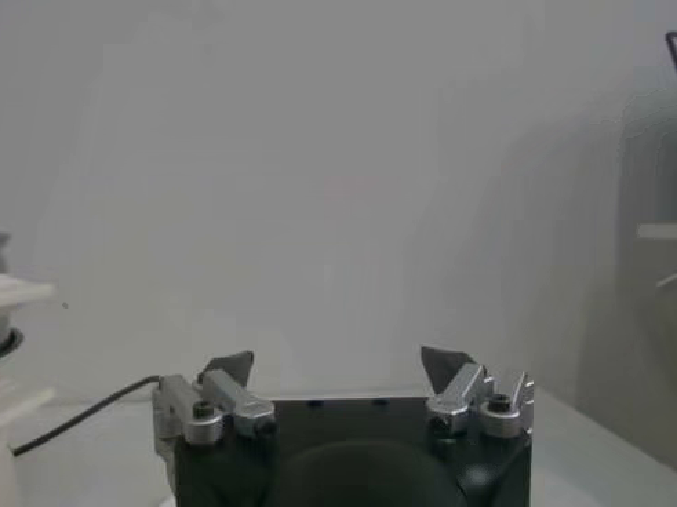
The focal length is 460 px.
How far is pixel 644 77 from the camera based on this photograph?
67.9 cm

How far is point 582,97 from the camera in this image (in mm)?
662

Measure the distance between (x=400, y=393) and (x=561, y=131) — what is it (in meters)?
0.436

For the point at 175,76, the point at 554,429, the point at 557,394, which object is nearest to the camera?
the point at 554,429

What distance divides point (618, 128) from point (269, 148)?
1.665ft

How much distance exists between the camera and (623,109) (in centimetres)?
67.4

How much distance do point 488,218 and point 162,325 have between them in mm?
465

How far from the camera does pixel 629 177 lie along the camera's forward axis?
67.6cm

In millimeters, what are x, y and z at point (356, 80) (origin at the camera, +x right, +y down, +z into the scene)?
(23, -228, 605)

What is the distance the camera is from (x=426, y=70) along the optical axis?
2.038ft

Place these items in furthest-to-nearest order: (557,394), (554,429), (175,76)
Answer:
(557,394) > (175,76) > (554,429)

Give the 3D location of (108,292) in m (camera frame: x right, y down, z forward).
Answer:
(-0.293, 0.050, 0.567)

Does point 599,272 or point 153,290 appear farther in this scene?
point 599,272

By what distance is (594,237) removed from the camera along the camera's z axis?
669 mm

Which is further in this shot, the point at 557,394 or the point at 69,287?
the point at 557,394

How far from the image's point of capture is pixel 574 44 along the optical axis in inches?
25.94

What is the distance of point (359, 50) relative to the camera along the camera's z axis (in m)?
0.603

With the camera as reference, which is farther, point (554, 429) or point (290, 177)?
point (290, 177)

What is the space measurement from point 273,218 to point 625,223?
0.514 meters

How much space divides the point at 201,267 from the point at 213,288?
0.100 ft

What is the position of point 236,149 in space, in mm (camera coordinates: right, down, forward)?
(-132, -133, 583)

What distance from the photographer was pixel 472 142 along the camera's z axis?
636 mm

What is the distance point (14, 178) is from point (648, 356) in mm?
910
